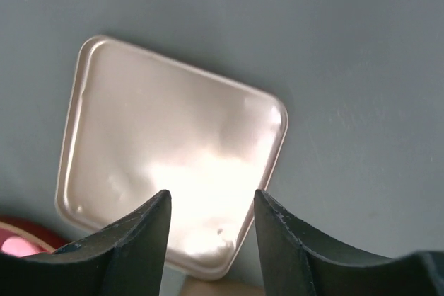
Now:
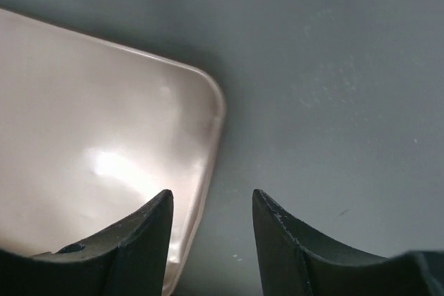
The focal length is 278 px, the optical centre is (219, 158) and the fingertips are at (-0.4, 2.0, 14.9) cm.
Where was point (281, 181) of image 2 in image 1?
[323, 183]
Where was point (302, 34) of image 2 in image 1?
[346, 76]
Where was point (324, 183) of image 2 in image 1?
[358, 188]
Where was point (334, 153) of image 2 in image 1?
[366, 164]
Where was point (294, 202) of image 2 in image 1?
[332, 202]
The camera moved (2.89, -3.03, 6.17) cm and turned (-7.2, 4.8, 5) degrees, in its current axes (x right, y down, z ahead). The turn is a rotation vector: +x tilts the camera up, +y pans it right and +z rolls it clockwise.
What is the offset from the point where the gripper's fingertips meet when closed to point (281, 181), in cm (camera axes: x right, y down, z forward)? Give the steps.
Same point in image 1: (323, 183)
Lens distortion: small
Corrected for the turn = (323, 183) rotated by (7.2, -4.8, -5) degrees = (297, 140)
Disparity in y = 140 - 181 = -41 px
Pixels from centre = 140 - 158 = -18 px
Depth = (focal length * move down - pixels from centre * move ahead) / disparity = (278 * (-3.03) - (-18) * 6.17) / (-41) = (-842.34 - (-111.06)) / (-41) = -731.28 / (-41) = 17.8 cm
Right of the camera = (x - centre x) * depth / focal length = (281 - 219) * 17.8 / 278 = 4.0 cm
Down from the camera = (y - centre y) * depth / focal length = (181 - 158) * 17.8 / 278 = 1.5 cm
Offset = (right, down, depth) - fingertips = (4.0, 1.5, 17.8) - (-0.4, 2.0, 14.9) = (4.4, -0.5, 2.9) cm
Is that point where the fingertips would close? no
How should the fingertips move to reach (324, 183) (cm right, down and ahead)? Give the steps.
Same point in image 1: (358, 188)
Lens distortion: small
Corrected for the turn = (358, 188) rotated by (7.2, -4.8, -5) degrees = (330, 142)
Disparity in y = 142 - 183 = -41 px
Pixels from centre = 142 - 158 = -16 px
Depth = (focal length * move down - pixels from centre * move ahead) / disparity = (278 * (-3.03) - (-16) * 6.17) / (-41) = (-842.34 - (-98.72)) / (-41) = -743.62 / (-41) = 18.1 cm
Right of the camera = (x - centre x) * depth / focal length = (324 - 219) * 18.1 / 278 = 6.8 cm
Down from the camera = (y - centre y) * depth / focal length = (183 - 158) * 18.1 / 278 = 1.6 cm
Offset = (right, down, depth) - fingertips = (6.8, 1.6, 18.1) - (-0.4, 2.0, 14.9) = (7.2, -0.4, 3.2) cm
Is that point where the fingertips would close? no
